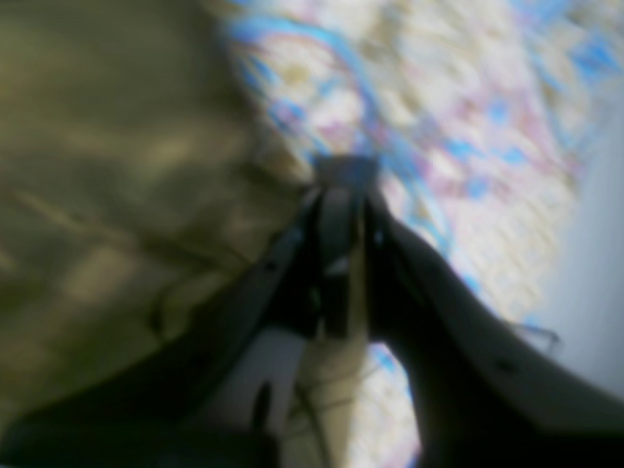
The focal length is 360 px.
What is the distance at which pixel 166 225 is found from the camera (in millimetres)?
169

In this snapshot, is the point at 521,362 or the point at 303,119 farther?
the point at 303,119

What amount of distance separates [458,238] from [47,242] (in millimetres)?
215

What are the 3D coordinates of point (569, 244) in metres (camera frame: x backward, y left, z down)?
(-0.247, -0.193, 0.008)

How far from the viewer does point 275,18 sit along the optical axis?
6.71 inches

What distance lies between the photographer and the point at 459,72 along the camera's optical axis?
0.195m

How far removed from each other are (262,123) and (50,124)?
0.084 metres

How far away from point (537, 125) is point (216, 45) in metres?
0.195

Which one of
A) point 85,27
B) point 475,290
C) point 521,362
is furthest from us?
point 475,290

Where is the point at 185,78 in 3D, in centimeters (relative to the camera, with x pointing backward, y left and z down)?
(-17.0, 5.7, -7.1)

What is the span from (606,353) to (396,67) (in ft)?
1.029

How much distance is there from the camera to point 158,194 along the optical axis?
16.4cm

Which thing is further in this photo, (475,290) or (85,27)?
(475,290)

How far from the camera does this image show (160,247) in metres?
0.171

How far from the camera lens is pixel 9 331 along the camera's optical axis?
0.167 meters

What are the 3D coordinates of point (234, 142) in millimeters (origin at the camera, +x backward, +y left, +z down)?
(-181, 37, -45)

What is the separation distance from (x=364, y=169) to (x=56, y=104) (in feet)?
0.456

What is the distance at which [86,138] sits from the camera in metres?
0.155

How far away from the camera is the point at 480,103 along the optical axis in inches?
7.97

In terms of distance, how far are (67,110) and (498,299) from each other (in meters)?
0.268

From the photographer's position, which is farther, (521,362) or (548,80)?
(548,80)

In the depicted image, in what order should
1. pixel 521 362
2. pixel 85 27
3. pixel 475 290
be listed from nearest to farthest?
pixel 521 362 → pixel 85 27 → pixel 475 290

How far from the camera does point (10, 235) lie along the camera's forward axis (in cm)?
15.8
